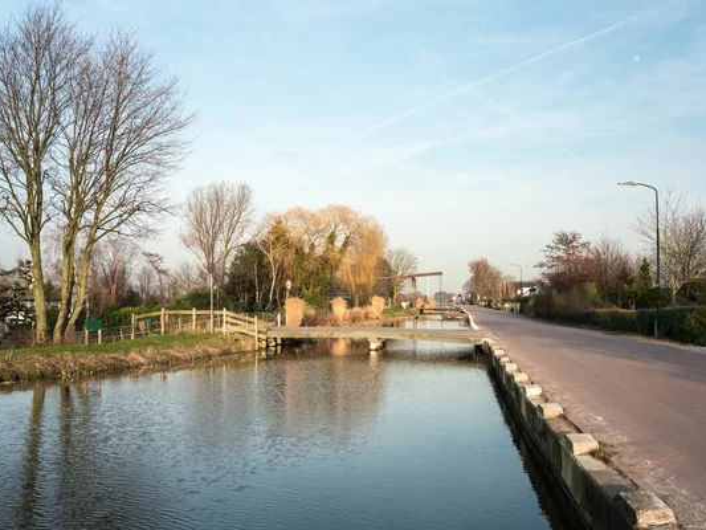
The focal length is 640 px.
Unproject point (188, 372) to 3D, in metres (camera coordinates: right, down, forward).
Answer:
(-5.13, 3.37, 19.88)

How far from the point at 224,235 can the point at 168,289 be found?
22.7 meters

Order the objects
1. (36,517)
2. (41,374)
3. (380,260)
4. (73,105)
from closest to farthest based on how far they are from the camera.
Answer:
(36,517) → (41,374) → (73,105) → (380,260)

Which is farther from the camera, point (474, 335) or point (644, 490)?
point (474, 335)

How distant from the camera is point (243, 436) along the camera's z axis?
10.9 metres

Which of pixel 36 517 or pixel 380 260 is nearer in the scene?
pixel 36 517

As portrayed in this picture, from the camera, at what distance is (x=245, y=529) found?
265 inches

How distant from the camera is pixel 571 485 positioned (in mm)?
6863

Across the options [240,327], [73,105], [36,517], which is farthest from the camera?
[240,327]

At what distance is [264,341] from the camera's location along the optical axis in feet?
96.5

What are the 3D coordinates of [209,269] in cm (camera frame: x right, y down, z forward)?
(-1009, 33, 4492)

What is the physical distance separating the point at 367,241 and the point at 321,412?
110ft

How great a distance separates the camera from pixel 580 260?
39382 millimetres

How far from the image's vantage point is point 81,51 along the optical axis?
21.4 m

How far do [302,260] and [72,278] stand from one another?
68.5ft

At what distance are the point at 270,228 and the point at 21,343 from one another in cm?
2380

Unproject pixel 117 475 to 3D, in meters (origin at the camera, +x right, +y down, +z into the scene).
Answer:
(-3.20, 2.85, 8.64)

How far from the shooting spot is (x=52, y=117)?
20779mm

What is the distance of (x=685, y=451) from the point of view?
6728 mm

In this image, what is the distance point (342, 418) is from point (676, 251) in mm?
25609

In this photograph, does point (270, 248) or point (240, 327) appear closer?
point (240, 327)

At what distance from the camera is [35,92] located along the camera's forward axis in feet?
66.5

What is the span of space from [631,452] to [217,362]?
18.4 m
